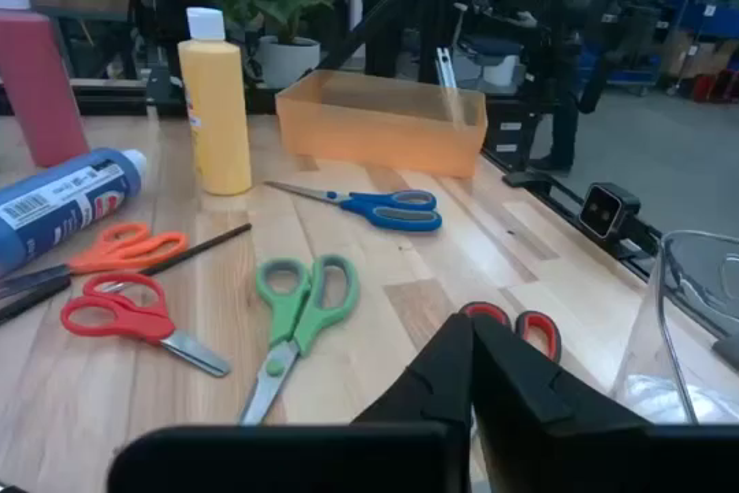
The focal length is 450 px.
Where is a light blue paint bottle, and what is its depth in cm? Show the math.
Position in the image: (49, 206)
Endpoints: (44, 171), (76, 230)
Span in pixels = √((76 - 44)² + (230 - 171)²) = 67 px
True span ≈ 5.0 cm
Distance = focal length · true span / span in pixels = 450 · 5.0 / 67 = 33.6 cm
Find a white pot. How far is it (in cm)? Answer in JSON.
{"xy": [286, 60], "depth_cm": 70.3}
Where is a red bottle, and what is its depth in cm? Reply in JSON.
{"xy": [28, 62], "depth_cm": 39.6}
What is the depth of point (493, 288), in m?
0.367
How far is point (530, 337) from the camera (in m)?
0.315
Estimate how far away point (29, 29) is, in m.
0.387
